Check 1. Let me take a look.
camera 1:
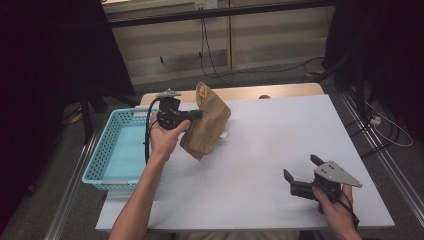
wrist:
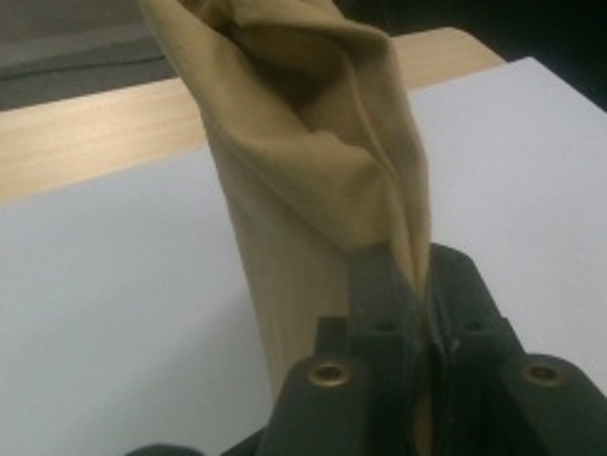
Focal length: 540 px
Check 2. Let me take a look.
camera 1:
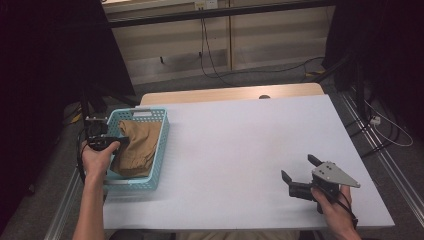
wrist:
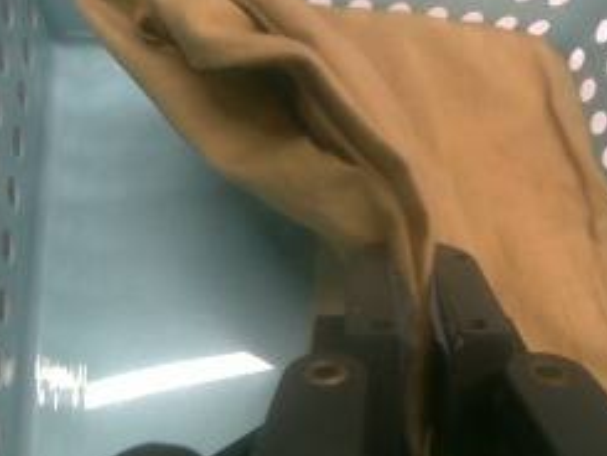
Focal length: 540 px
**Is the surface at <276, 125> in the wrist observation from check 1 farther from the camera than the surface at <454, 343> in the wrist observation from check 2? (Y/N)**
Y

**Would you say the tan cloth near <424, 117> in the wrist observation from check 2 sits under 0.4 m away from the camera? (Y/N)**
Y

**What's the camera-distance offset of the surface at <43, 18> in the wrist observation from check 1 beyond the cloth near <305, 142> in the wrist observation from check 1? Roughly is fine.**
approx. 1.44 m

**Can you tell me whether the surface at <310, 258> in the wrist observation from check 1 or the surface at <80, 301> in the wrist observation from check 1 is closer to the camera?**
the surface at <310, 258> in the wrist observation from check 1

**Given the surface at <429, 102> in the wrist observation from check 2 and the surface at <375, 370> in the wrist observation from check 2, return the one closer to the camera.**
the surface at <375, 370> in the wrist observation from check 2

